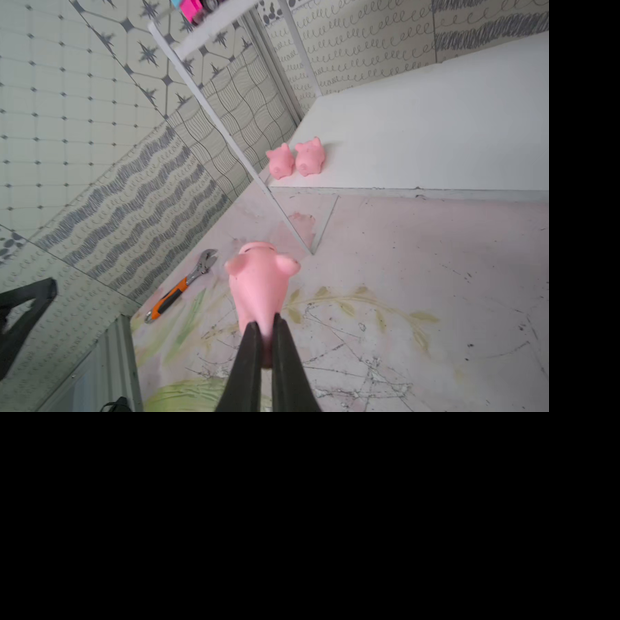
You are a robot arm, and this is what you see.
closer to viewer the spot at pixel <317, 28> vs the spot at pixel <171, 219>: spot at pixel <317, 28>
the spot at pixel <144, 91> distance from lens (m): 0.490
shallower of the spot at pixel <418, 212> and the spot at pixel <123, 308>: spot at pixel <418, 212>
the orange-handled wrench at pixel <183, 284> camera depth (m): 0.511
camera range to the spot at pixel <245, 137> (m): 0.675
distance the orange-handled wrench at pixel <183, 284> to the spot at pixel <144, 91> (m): 0.409
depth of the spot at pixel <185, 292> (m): 0.509
